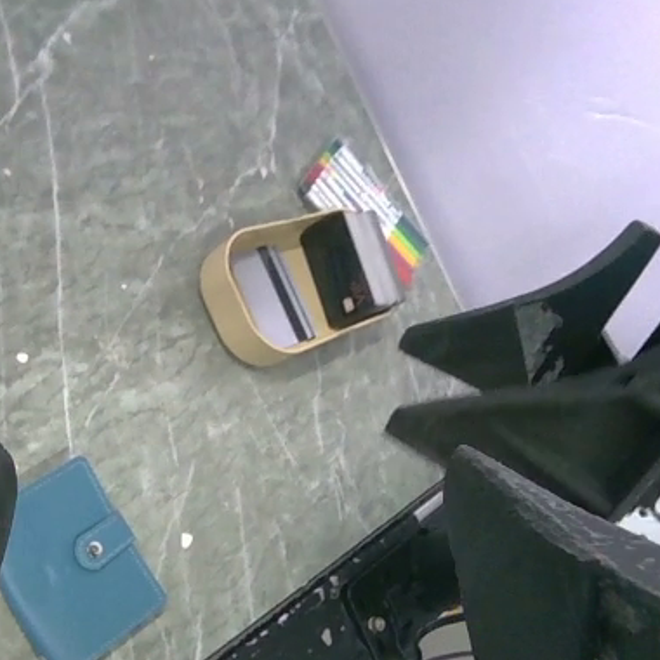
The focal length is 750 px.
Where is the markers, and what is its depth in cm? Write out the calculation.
Pixel: (353, 176)
Edge pixels: (313, 163), (417, 267)
Size in the image = √((417 − 313)² + (267 − 163)²) = 147 px
Real size ≈ 14.5 cm
Distance = focal length × real size / size in the image = 750 × 14.5 / 147 = 74.0 cm
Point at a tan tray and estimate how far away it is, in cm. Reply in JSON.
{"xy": [226, 301], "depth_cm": 55.3}
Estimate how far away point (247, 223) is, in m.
0.63
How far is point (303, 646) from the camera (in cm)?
53.0
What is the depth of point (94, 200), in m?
0.54
